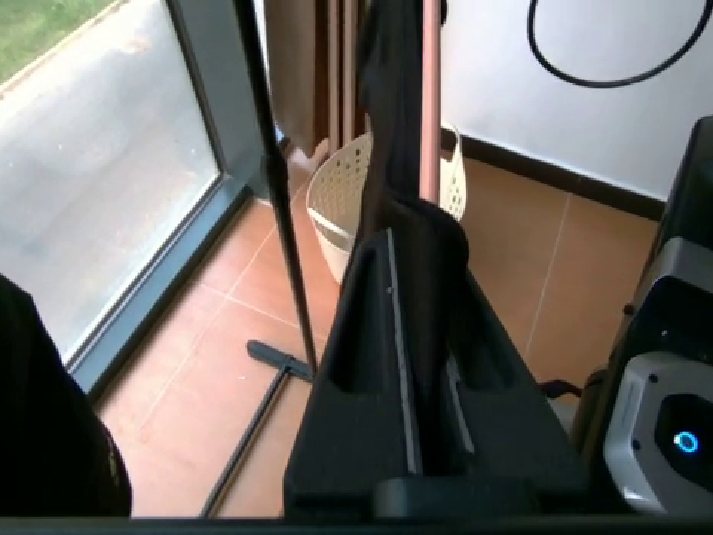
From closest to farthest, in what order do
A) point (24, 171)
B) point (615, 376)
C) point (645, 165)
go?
1. point (615, 376)
2. point (24, 171)
3. point (645, 165)

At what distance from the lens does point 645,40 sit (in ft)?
3.75

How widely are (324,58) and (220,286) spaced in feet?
2.34

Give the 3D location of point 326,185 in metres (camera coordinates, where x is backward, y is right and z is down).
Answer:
(-1.274, -0.081, -0.219)

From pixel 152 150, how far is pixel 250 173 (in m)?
0.32

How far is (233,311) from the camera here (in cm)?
137.1

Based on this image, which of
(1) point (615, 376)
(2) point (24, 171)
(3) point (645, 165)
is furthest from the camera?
(3) point (645, 165)

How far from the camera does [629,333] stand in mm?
444

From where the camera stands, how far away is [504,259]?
4.844 ft

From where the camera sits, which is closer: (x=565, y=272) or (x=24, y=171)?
(x=24, y=171)

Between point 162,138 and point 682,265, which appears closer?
point 682,265

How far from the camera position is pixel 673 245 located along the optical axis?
456 millimetres

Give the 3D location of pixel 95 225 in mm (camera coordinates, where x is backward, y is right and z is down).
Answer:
(-1203, -649, -106)

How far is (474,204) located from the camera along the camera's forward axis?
5.232 ft

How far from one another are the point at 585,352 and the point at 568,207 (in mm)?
527

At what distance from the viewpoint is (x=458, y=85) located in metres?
1.48

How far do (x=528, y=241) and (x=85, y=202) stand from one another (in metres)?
1.25

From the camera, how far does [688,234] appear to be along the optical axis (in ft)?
1.52

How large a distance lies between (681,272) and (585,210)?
1251 millimetres

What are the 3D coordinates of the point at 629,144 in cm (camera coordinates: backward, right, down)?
(-138.3, 80.6, -36.3)

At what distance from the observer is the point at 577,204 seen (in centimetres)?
159.7

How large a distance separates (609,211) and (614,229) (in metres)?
0.07
